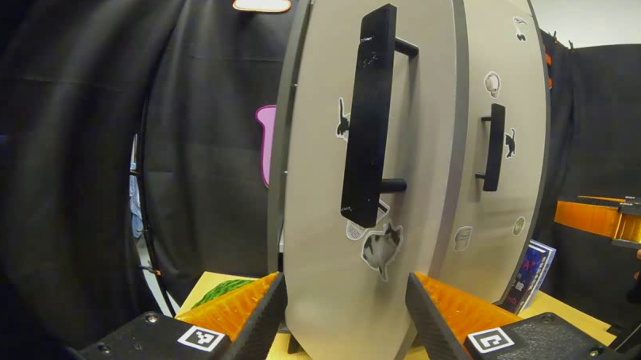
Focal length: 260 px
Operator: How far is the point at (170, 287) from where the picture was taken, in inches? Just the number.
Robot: 24.2
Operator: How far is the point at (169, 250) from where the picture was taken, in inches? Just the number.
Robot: 23.7
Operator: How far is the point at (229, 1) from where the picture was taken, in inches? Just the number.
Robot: 19.2
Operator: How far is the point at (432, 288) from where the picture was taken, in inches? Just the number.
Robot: 4.6
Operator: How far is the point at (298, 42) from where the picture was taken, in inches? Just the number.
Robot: 10.8
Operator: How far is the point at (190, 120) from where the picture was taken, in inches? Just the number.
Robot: 21.6
